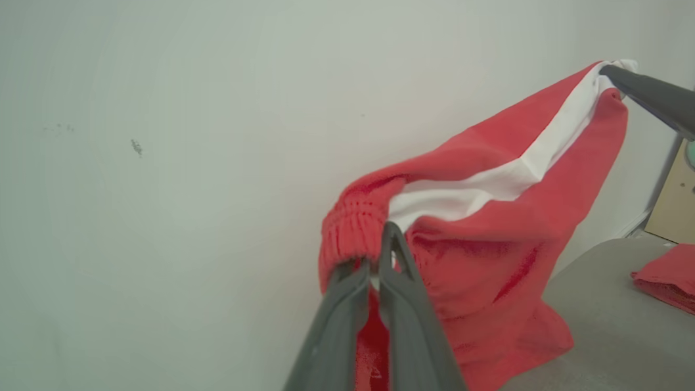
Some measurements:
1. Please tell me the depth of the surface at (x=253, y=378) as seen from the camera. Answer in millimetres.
Approximately 320 millimetres
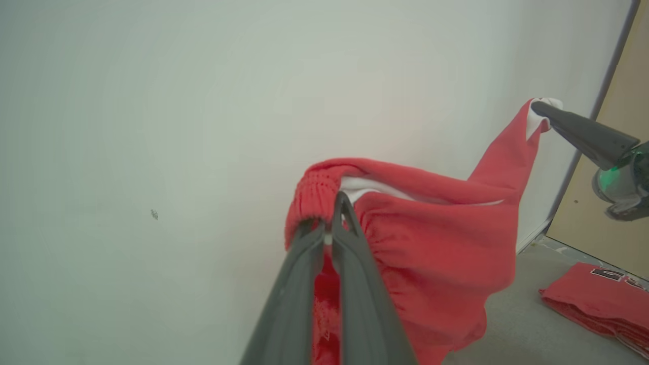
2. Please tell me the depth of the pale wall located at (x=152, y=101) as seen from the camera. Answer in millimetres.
Approximately 180 millimetres
